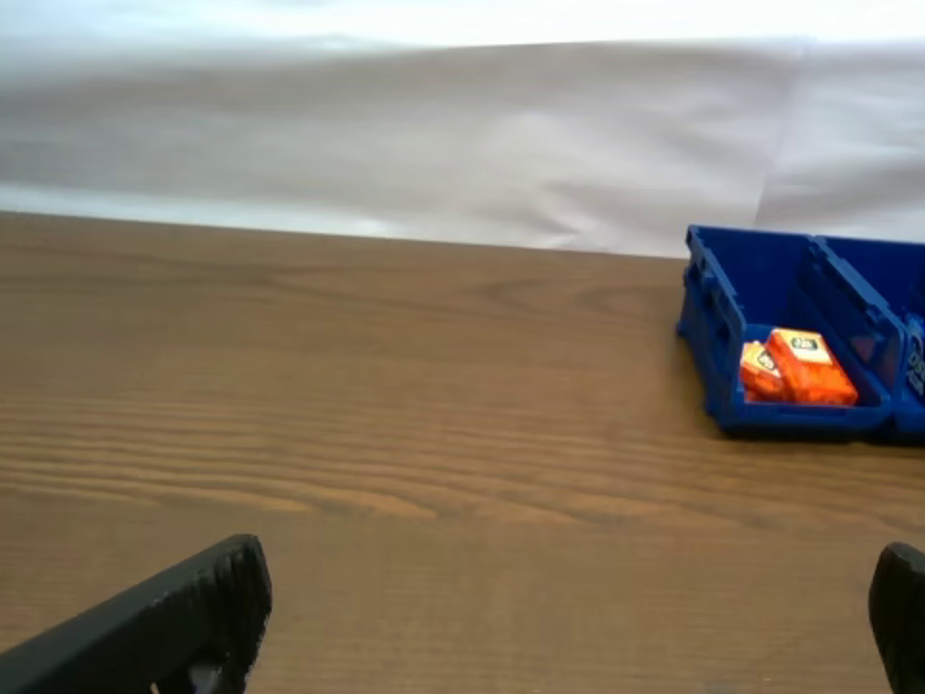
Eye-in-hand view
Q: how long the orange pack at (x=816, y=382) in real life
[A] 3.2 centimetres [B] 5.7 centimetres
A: B
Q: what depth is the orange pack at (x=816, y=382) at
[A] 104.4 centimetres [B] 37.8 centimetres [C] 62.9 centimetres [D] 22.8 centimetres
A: B
